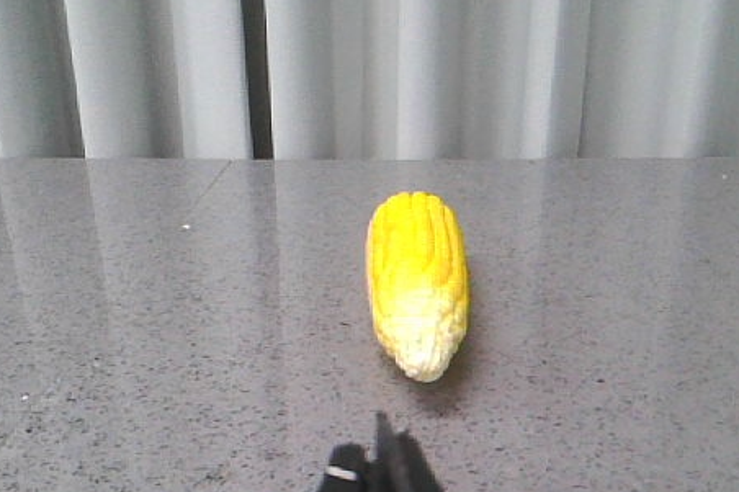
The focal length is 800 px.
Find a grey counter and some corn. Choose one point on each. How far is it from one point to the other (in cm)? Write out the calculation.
Grey counter: pixel (94, 401), depth ≈ 33.3 cm
Corn: pixel (417, 281), depth ≈ 33.9 cm
Difference across the image ≈ 14.3 cm
Depth difference = 33.9 - 33.3 = 0.6 cm
Straight-line distance = sqrt(difference across the image^2 + depth difference^2) = sqrt(14.3^2 + 0.6^2) = 14.3 cm
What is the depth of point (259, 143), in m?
0.750
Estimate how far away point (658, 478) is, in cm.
28.0
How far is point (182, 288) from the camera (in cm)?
44.8
